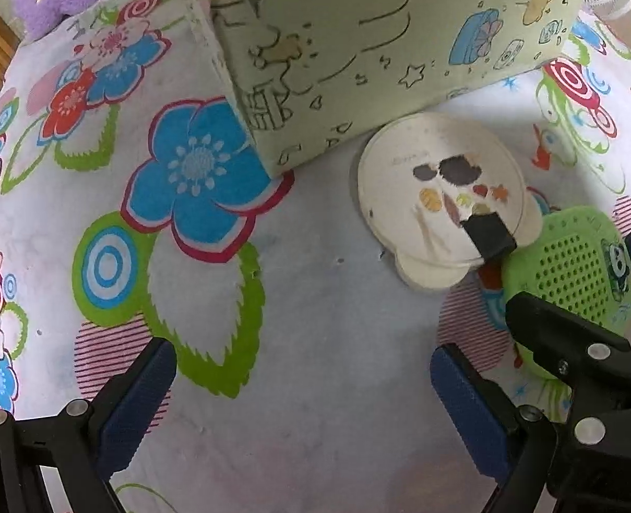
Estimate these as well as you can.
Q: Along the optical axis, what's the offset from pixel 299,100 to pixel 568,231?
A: 2.3 centimetres
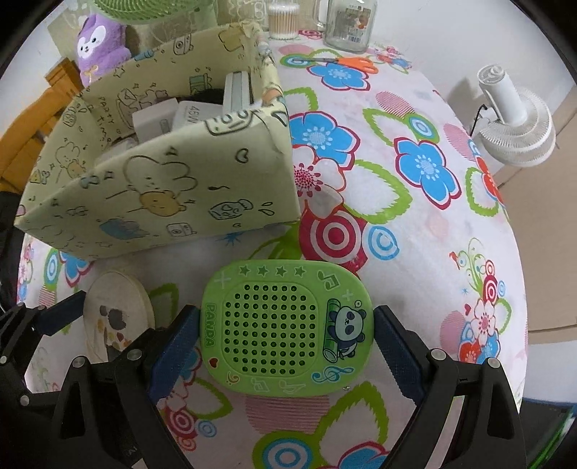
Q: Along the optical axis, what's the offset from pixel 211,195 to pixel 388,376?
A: 2.9 centimetres
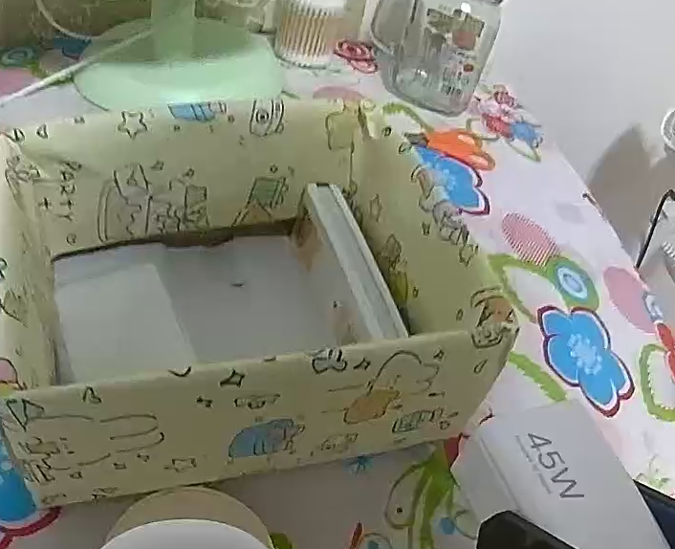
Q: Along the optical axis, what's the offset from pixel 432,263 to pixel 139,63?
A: 16.3 centimetres
